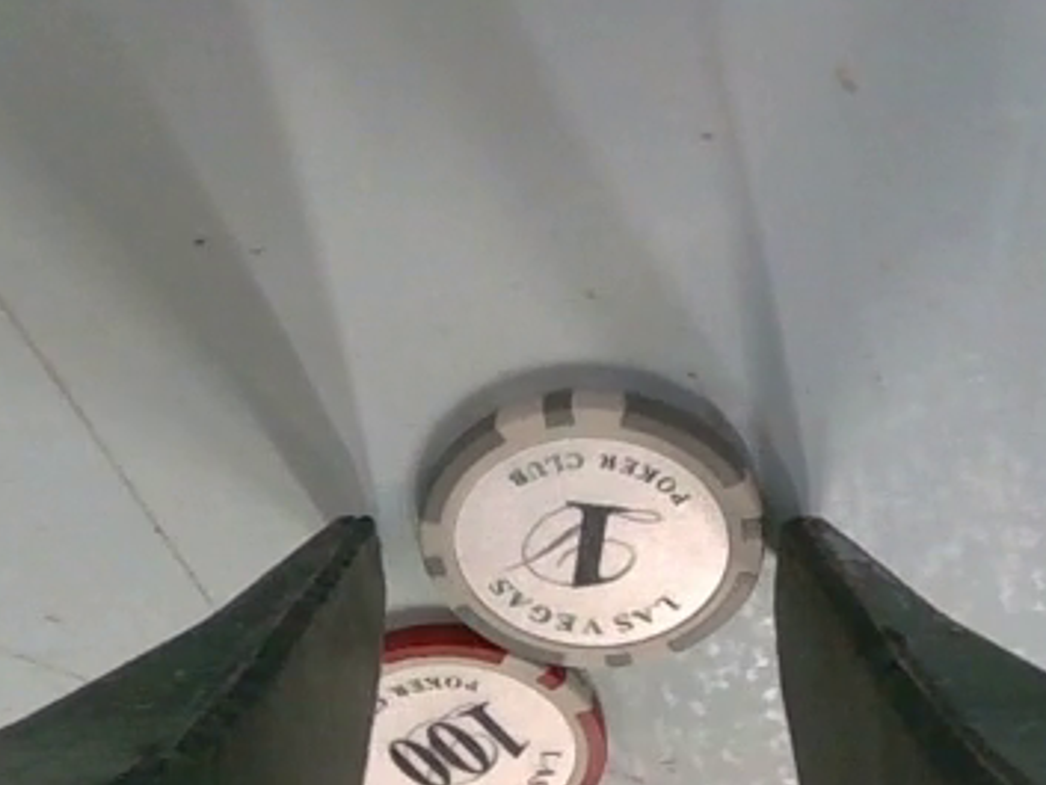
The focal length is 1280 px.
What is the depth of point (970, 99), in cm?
11.9
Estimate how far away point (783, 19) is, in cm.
11.5
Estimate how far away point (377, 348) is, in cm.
13.7
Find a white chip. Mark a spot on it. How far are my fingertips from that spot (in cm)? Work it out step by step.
Where the fingertips would meet: at (573, 549), depth ≈ 14.9 cm
White chip: at (591, 510), depth ≈ 14.4 cm
Forward = object depth - fingertip depth = 14.4 - 14.9 = -0.5 cm
Right of the fingertips ≈ 0.2 cm
Down from the fingertips ≈ -0.5 cm
Straight-line distance = √(forward² + right² + down²) = √((-0.5)² + 0.2² + (-0.5)²) = 0.7 cm
